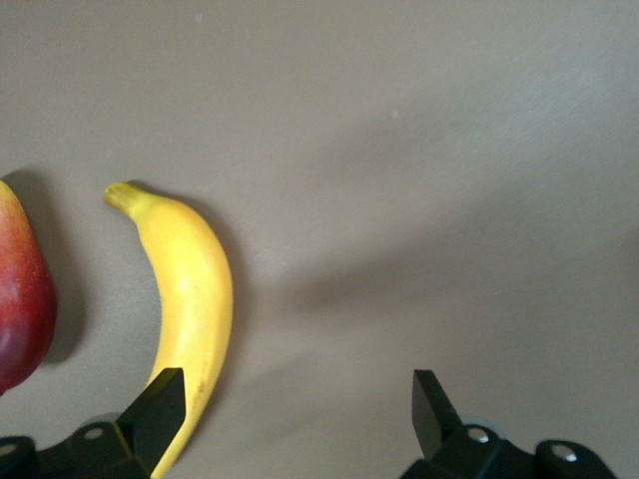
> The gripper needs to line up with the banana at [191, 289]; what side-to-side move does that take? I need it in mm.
left 59
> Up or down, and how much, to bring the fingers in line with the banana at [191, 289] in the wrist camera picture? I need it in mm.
up 34
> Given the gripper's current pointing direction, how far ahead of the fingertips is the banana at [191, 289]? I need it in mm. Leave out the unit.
44
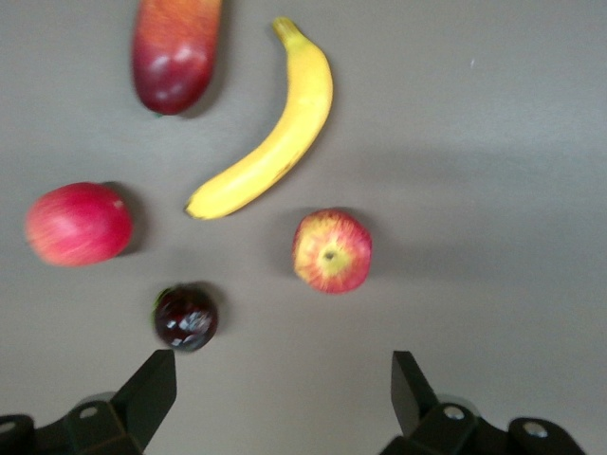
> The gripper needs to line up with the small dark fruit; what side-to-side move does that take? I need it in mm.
left 96
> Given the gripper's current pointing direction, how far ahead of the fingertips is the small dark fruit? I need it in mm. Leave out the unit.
160
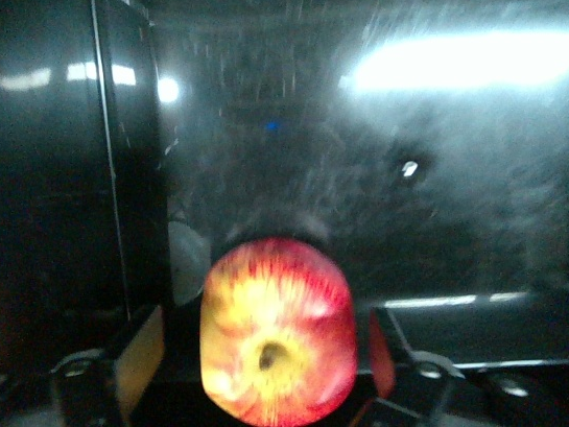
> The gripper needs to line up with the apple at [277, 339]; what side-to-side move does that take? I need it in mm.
right 6
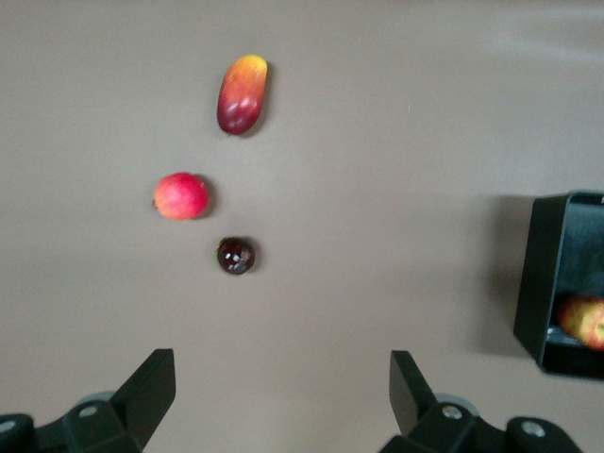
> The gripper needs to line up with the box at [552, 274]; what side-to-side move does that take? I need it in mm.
right 328
